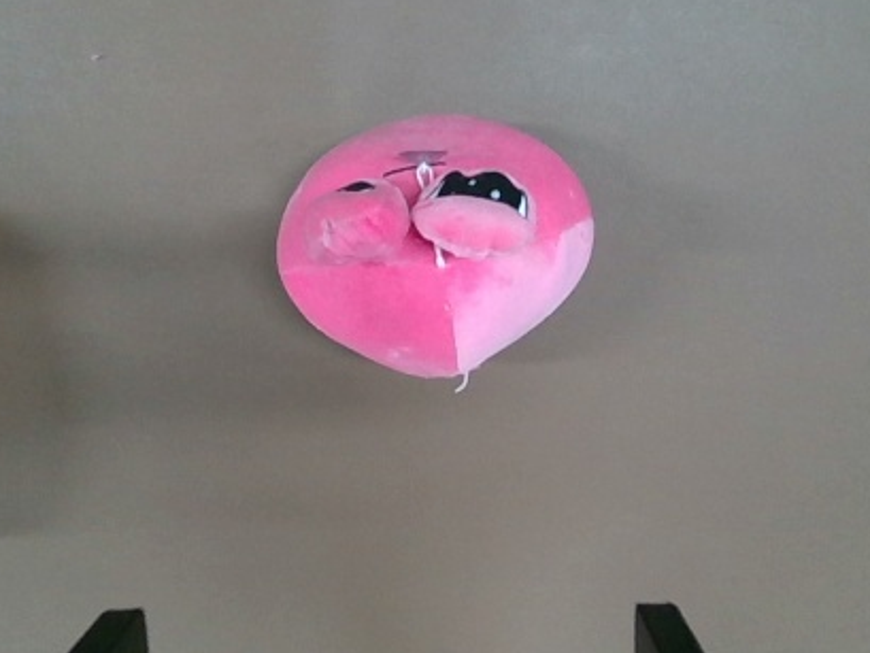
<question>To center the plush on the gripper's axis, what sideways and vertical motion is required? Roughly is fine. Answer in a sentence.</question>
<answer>In the plane perpendicular to the gripper's axis, the tool must move to align with the plush by 1 cm right and 7 cm up.</answer>
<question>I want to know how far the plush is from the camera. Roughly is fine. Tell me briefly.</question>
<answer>The plush is at a depth of 38 cm.</answer>
